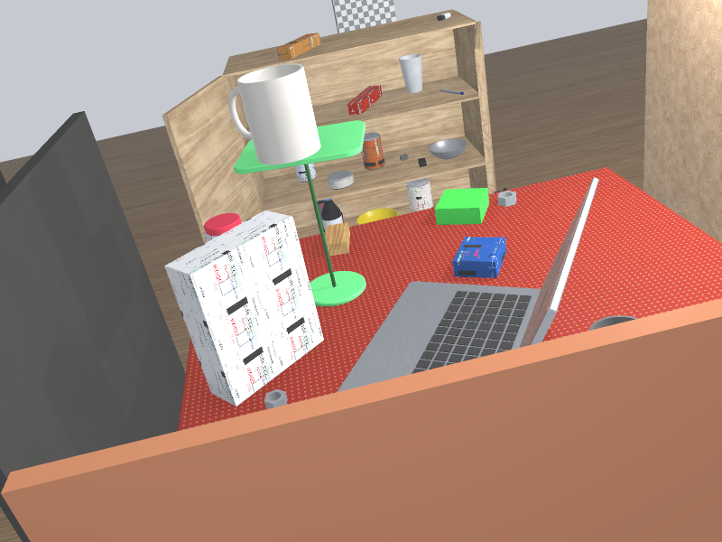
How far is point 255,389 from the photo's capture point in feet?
2.952

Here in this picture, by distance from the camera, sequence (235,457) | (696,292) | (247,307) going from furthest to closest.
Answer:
(696,292) → (247,307) → (235,457)

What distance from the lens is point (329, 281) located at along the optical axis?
1116 millimetres

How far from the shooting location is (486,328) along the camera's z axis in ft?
2.984

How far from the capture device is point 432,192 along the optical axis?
2492 mm

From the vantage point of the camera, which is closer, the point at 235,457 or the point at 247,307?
the point at 235,457

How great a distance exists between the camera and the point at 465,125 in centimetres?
235.8

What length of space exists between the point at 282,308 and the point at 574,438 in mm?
489

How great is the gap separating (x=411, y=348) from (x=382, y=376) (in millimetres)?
66

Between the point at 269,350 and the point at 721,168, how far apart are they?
0.802m

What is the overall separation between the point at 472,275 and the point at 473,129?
4.266 ft

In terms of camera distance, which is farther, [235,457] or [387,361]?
[387,361]

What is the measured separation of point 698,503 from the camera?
0.558 meters

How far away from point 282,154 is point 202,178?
35.98 inches

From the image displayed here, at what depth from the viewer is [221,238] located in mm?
864

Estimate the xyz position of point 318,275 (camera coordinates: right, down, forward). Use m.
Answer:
(-0.075, 0.007, 1.161)

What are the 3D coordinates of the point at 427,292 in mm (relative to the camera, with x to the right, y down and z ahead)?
(101, 32, 1022)

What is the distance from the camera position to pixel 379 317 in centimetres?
100.7

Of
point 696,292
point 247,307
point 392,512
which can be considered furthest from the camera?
point 696,292

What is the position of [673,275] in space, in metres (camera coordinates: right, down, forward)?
(0.450, 0.007, 0.960)

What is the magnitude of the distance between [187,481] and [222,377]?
403 mm

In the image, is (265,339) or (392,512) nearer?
(392,512)

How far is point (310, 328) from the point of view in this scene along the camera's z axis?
0.953 m
